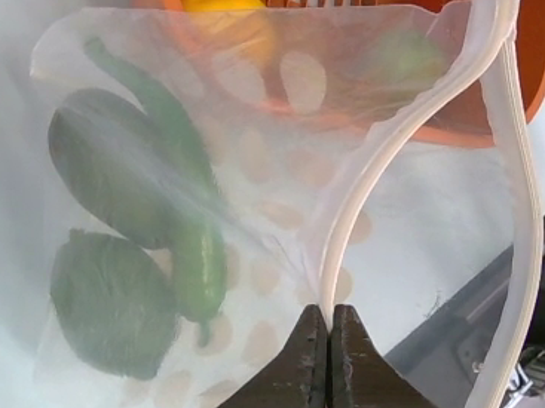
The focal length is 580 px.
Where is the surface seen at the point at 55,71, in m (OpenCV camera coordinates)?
(-0.139, -0.085, 0.400)

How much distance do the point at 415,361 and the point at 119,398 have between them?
0.938ft

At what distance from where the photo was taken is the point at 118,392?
41.6 centimetres

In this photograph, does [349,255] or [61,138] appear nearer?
[61,138]

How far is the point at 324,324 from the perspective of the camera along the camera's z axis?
0.128 m

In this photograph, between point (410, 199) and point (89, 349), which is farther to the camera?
point (410, 199)

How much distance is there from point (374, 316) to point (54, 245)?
284 mm

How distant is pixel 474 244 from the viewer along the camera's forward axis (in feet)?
1.931

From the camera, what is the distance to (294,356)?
10.6cm

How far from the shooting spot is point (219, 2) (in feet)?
1.309

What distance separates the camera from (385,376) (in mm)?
95

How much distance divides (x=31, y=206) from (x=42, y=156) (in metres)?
0.036

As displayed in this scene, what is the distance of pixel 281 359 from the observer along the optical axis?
0.104 metres

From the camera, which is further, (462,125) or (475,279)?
(475,279)

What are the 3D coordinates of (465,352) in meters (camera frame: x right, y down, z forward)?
(0.201, 0.154, 0.581)

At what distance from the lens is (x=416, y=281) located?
0.558 metres

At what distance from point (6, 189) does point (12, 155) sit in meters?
0.023

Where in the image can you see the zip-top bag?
(287,80)
